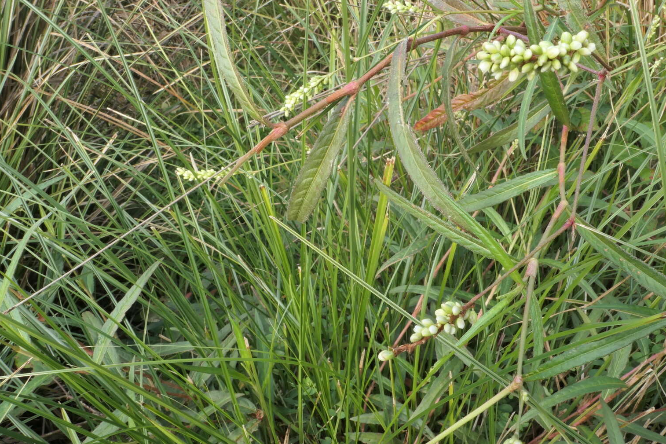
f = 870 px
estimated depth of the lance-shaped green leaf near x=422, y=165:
348 mm
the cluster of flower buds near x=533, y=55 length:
41 mm
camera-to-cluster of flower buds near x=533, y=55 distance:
308 mm
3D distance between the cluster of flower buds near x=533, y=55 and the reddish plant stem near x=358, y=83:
101 mm
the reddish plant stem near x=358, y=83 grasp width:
3 mm
